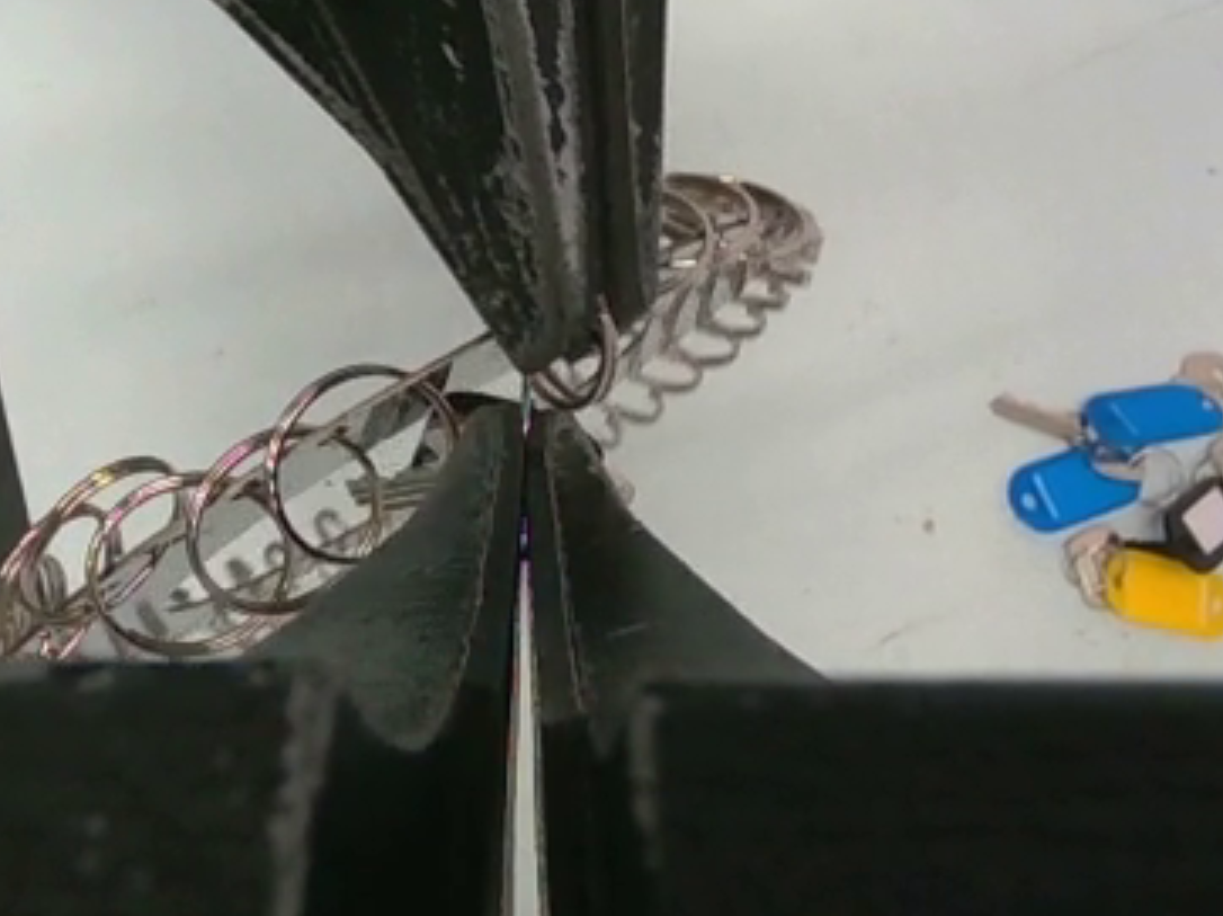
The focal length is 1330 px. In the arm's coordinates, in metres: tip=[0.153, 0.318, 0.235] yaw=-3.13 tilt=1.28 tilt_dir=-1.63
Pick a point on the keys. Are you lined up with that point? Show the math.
Keys: at (1096, 474)
Going straight down, the gripper lands at: (340, 656)
Error right in the picture ≈ 0.233 m
Error up in the picture ≈ 0.058 m
Picture right, in the arm's axes = (cos(yaw), sin(yaw)) = (cos(-3.13), sin(-3.13)) = (-1.000, -0.012)
Picture up, in the arm's axes = (-sin(yaw), cos(yaw)) = (0.012, -1.000)
Move = error right × picture right + error up × picture up = 0.233 × (-1.000, -0.012) + 0.058 × (0.012, -1.000) = (-0.232, -0.061) m
Goal = tip + move = (0.153, 0.318) + (-0.232, -0.061) = (-0.079, 0.257) m
Distance to move = √((-0.232)² + (-0.061)²) = 0.240 m
Lined up (within 0.02 m)? 0.240 ≥ 0.02, so no
